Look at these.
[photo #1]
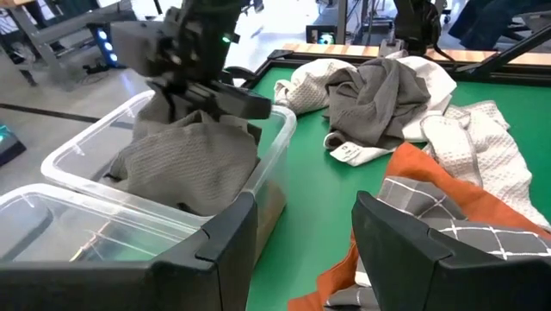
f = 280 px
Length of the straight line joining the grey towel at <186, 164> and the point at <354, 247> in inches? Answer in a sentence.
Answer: From the grey towel at <186, 164> to the point at <354, 247> it is 8.3 in.
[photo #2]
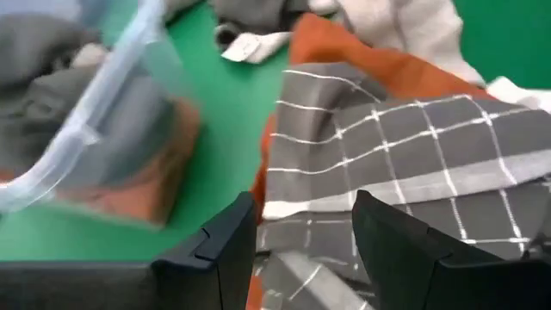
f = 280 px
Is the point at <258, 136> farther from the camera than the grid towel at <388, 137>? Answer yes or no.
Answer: Yes
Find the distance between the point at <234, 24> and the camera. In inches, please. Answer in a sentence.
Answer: The point at <234, 24> sits 14.5 in from the camera.
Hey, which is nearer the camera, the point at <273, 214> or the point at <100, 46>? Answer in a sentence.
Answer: Checking the point at <273, 214> against the point at <100, 46>, the one with less depth is the point at <273, 214>.
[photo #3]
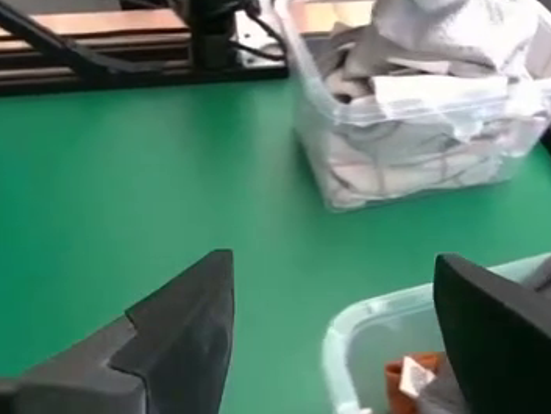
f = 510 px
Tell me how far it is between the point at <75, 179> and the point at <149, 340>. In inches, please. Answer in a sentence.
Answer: The Euclidean distance from the point at <75, 179> to the point at <149, 340> measures 19.7 in.
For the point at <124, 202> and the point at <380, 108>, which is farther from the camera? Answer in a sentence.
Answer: Of the point at <124, 202> and the point at <380, 108>, the more remote from the camera is the point at <124, 202>.
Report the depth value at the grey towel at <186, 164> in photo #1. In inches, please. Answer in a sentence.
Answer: The grey towel at <186, 164> in photo #1 lies at roughly 10.1 in from the camera.
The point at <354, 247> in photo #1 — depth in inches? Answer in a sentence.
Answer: The camera is separated from the point at <354, 247> in photo #1 by 12.8 in.
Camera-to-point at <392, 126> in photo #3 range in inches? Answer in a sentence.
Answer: From the lens, the point at <392, 126> in photo #3 is about 16.5 in away.
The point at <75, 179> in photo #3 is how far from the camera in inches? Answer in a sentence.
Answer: The depth of the point at <75, 179> in photo #3 is 20.7 in.
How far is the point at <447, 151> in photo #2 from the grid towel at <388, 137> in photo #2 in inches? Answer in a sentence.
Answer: Measured in 3D, the distance from the point at <447, 151> in photo #2 to the grid towel at <388, 137> in photo #2 is 1.6 in.
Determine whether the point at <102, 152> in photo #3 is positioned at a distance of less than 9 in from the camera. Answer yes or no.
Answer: No
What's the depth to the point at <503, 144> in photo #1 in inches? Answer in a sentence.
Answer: Measured from the camera, the point at <503, 144> in photo #1 is 17.6 in away.
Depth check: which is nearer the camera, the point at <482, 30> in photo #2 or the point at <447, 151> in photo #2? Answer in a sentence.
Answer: Between the point at <482, 30> in photo #2 and the point at <447, 151> in photo #2, the one closer to the camera is the point at <447, 151> in photo #2.
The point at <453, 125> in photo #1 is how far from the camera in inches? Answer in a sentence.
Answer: Measured from the camera, the point at <453, 125> in photo #1 is 17.2 in away.
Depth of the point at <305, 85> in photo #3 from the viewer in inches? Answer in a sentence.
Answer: The point at <305, 85> in photo #3 appears at a camera distance of 16.3 in.
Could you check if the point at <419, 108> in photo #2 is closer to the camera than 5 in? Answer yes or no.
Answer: No
